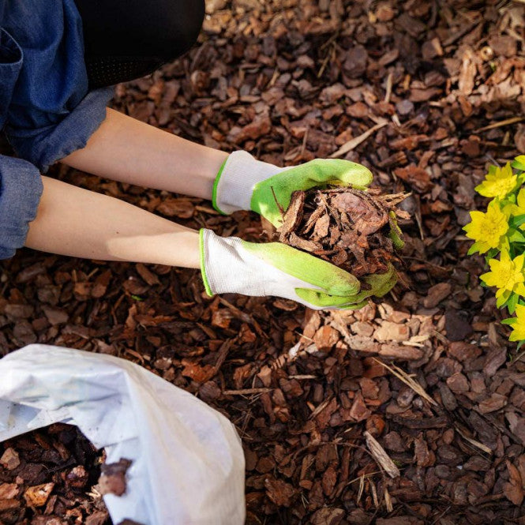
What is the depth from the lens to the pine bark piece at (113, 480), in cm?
100.2
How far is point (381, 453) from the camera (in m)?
1.12
